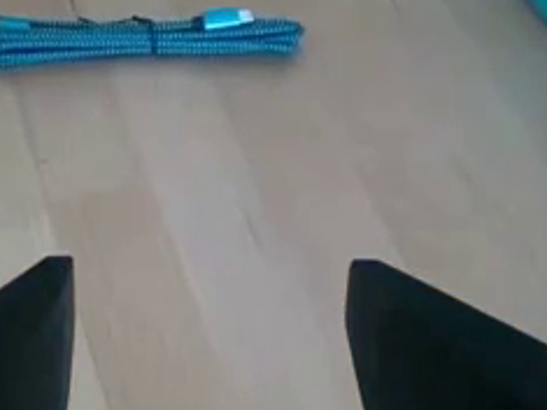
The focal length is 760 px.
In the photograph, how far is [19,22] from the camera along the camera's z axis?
345 millimetres

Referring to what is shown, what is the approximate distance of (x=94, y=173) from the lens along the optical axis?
329mm

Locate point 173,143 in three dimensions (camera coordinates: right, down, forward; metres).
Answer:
(-0.047, -0.028, 0.343)

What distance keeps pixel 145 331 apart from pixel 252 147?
100mm

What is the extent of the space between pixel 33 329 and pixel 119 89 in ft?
0.938

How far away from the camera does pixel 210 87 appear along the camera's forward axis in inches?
14.22

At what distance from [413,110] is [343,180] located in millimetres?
56

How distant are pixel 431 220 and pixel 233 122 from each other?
9.8 centimetres

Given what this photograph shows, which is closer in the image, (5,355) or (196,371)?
(5,355)

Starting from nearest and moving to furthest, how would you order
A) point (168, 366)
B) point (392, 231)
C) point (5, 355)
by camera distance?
point (5, 355)
point (168, 366)
point (392, 231)

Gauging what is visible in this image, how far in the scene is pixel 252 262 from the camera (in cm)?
32.3

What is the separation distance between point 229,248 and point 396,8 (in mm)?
169

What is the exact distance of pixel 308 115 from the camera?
14.33 inches

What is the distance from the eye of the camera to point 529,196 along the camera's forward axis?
36.5 cm

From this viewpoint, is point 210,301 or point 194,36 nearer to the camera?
point 210,301

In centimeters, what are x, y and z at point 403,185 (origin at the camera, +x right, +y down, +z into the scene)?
(5.7, -0.9, 35.5)

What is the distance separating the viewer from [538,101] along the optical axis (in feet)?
1.288

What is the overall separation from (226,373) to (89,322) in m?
0.058

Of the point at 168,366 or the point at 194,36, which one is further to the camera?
the point at 194,36

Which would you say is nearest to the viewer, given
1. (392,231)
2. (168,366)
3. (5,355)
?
(5,355)

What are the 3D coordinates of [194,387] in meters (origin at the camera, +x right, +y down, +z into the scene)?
(-0.031, 0.070, 0.294)

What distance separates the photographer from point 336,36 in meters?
0.391

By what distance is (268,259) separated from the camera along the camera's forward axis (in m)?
0.326
